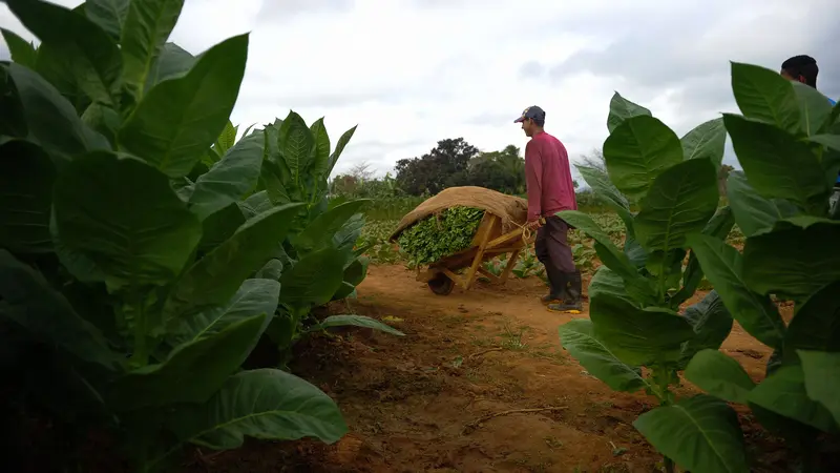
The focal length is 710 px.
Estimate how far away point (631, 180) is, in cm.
287.5
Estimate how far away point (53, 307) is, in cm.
232.9
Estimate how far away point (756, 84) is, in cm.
261.0
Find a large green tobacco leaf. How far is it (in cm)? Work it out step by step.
Pixel: (259, 411)
Endpoints: (167, 422), (337, 407)
Span in pixels = √((337 - 167)² + (422 - 407)²) = 171 px
Actual span ≈ 61.3 cm
Distance from the camera = focal length · actual span / span in pixels = 710 · 61.3 / 171 = 254.5 cm
